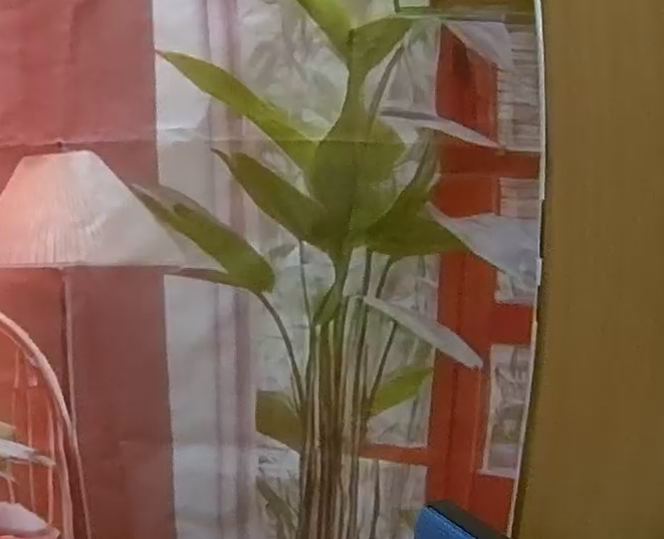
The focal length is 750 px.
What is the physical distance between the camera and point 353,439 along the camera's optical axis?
32.66 inches

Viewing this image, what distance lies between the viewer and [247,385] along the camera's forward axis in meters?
0.819

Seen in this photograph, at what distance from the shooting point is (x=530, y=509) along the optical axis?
829 millimetres

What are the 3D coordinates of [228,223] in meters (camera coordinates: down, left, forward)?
(-0.049, 0.108, 0.787)

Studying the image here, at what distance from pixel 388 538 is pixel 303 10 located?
1.955 ft

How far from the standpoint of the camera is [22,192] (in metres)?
0.772

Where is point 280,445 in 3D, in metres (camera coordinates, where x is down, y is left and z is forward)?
(0.197, 0.055, 0.832)

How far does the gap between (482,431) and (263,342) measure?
0.877ft

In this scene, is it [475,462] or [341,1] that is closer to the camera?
[341,1]

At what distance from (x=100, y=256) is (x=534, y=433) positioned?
0.516 m

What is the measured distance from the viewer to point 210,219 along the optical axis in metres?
0.786

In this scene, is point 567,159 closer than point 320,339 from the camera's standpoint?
Yes

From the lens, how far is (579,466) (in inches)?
31.00

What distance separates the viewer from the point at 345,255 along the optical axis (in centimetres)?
79.6

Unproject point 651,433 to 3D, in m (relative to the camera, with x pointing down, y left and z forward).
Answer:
(0.162, -0.344, 0.734)

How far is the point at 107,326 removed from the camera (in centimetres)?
80.3

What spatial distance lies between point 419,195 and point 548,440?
0.990 feet

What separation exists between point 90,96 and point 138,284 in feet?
0.690

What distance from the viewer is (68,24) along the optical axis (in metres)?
0.745

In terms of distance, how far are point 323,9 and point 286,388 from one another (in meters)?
0.409
